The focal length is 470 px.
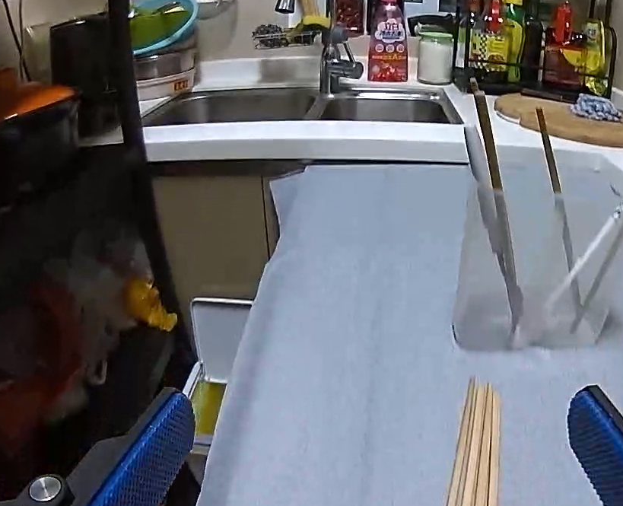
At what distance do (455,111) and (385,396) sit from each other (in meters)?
0.734

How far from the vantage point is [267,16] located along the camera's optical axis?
1180 mm

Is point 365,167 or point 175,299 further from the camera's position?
point 175,299

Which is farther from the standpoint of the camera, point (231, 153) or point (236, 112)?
point (236, 112)

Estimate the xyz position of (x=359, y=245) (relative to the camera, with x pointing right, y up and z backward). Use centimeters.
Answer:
(5.6, 0.9, -54.7)

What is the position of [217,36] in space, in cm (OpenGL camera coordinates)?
(-28.6, 61.3, -122.2)

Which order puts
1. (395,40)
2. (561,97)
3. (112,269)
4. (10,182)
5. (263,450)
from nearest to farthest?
(263,450) → (10,182) → (112,269) → (561,97) → (395,40)

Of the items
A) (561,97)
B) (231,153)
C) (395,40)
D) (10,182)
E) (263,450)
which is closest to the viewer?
(263,450)

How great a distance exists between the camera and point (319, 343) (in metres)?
0.407

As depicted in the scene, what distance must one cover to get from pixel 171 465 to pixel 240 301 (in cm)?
84.3

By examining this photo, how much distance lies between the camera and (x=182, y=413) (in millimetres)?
108

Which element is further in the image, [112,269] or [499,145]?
[112,269]

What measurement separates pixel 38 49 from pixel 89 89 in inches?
8.35

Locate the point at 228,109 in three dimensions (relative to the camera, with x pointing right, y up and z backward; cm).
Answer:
(-21.0, 34.8, -110.0)

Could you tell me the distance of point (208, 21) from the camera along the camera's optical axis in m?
1.203

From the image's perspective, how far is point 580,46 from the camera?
0.950 metres

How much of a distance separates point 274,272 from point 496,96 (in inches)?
32.52

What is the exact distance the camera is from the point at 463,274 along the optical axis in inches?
14.42

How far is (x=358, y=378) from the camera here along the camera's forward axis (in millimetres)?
368

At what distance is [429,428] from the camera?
31.8cm

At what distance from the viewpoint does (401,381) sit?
0.360 m

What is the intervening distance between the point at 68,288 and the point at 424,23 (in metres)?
1.102

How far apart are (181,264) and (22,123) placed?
457 mm
